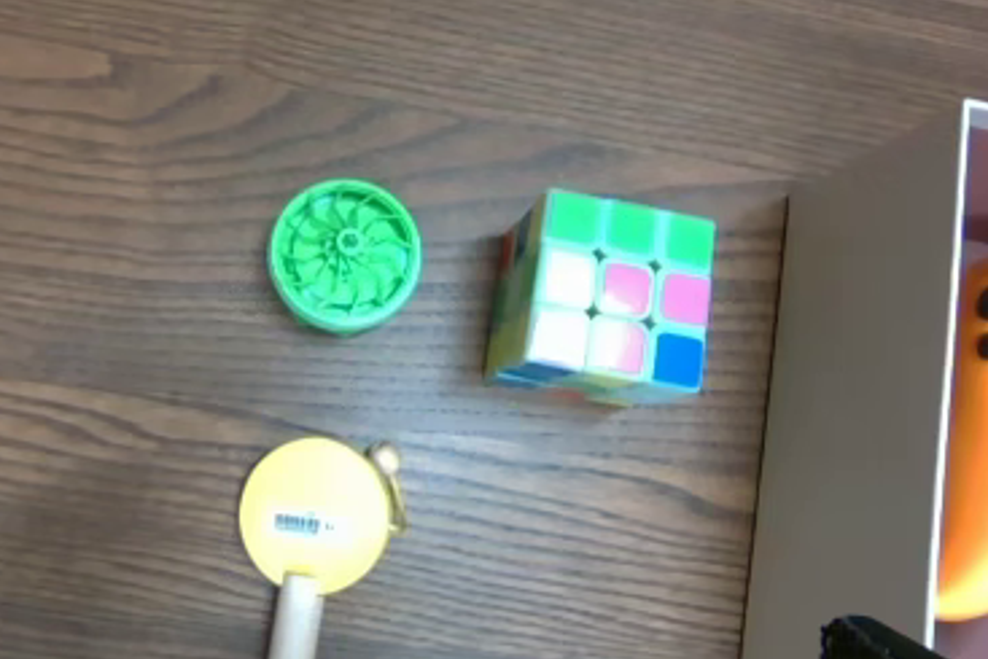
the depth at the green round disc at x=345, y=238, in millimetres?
around 295 mm

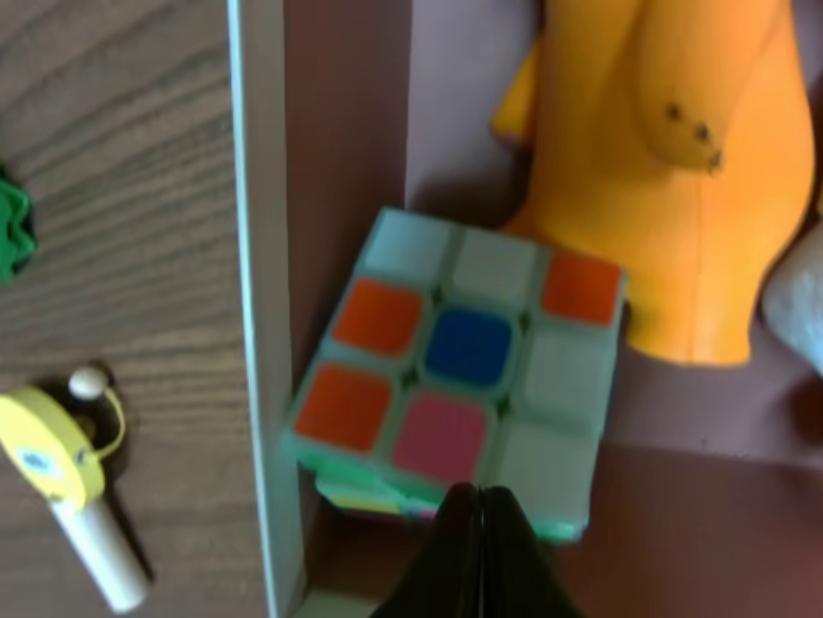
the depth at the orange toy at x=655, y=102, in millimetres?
around 96 mm

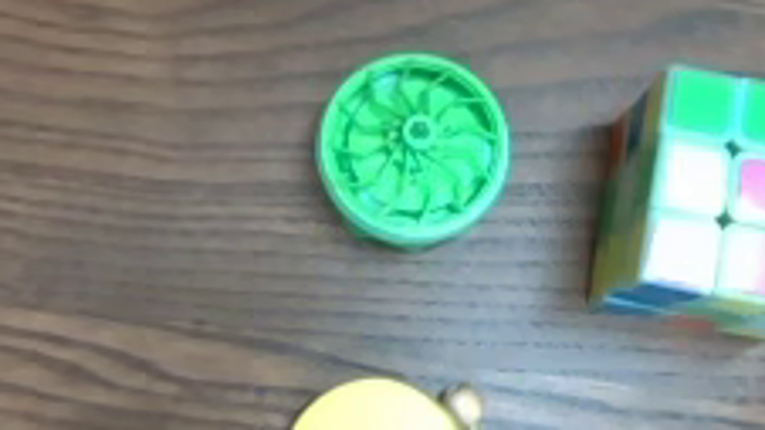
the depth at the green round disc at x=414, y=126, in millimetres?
around 295 mm

